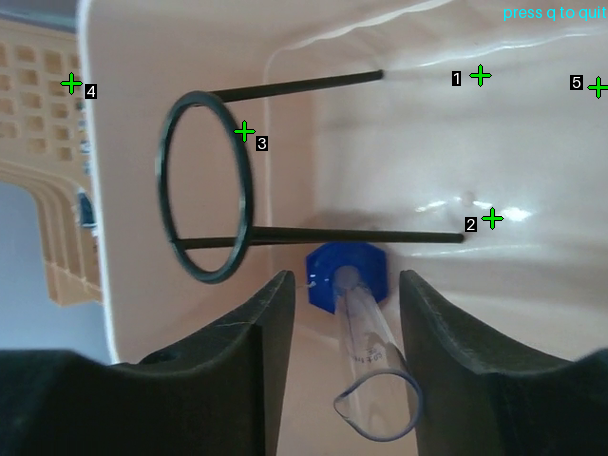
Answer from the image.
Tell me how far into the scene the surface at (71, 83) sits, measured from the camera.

approximately 0.42 m

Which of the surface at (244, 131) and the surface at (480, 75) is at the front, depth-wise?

the surface at (480, 75)

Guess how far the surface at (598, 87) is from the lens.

approximately 0.16 m

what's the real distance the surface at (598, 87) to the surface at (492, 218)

approximately 0.08 m

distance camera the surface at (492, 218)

approximately 0.21 m

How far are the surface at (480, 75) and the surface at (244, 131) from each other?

approximately 0.14 m

